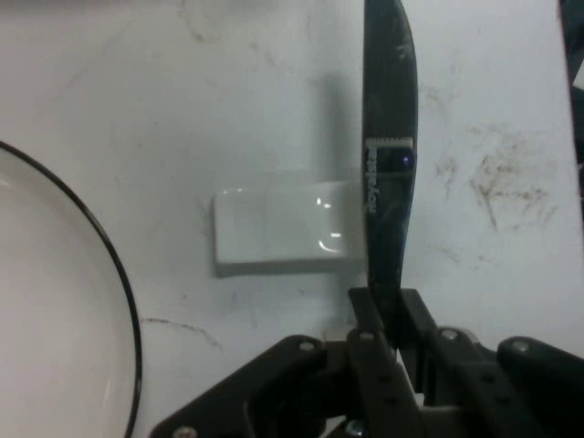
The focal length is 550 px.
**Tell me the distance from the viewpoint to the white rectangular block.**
8 inches

